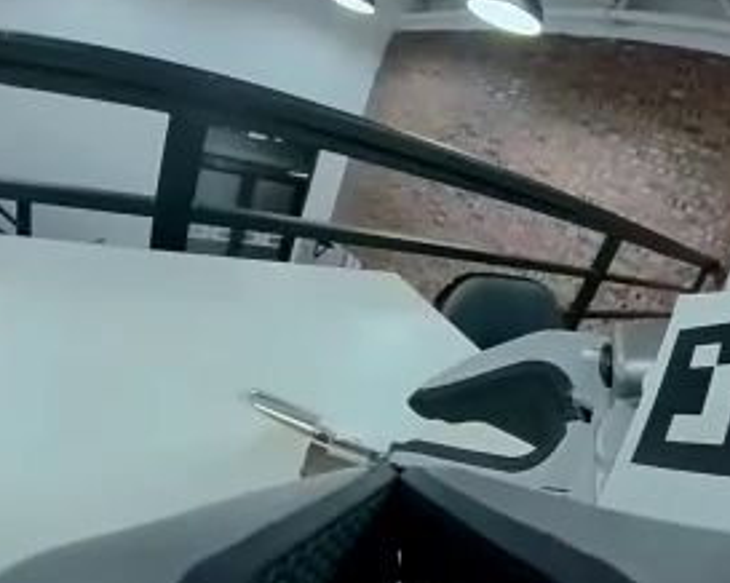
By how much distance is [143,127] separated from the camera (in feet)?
15.934

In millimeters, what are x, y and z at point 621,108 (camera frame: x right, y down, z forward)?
(2055, -1475, 2686)

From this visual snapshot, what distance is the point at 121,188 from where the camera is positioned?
5143 millimetres

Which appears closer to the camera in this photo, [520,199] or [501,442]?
[501,442]

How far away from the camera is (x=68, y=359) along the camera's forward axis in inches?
11.51

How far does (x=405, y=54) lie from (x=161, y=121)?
355.3cm

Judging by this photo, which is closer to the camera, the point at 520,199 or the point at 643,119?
the point at 520,199

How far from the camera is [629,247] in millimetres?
2677

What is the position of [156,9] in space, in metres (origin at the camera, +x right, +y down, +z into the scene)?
(-2.690, -3.492, 4.144)

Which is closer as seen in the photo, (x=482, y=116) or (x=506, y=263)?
(x=506, y=263)

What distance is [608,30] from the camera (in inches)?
105.60

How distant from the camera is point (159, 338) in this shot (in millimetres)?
360

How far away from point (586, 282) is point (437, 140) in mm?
3717

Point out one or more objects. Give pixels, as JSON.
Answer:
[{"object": "clip", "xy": [308, 429]}]

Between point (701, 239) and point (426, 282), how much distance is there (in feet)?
9.736

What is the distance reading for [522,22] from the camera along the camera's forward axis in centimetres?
214.6

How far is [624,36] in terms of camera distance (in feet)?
8.439

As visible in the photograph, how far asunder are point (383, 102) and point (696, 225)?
4676 millimetres
